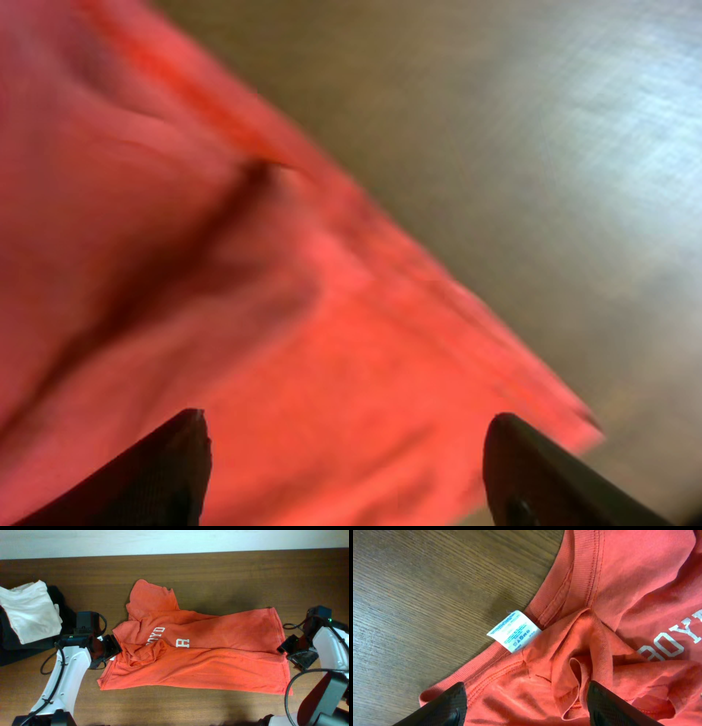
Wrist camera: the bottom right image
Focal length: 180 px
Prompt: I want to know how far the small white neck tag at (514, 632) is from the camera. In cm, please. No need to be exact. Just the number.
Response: 15

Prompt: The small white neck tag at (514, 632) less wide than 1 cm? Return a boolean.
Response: false

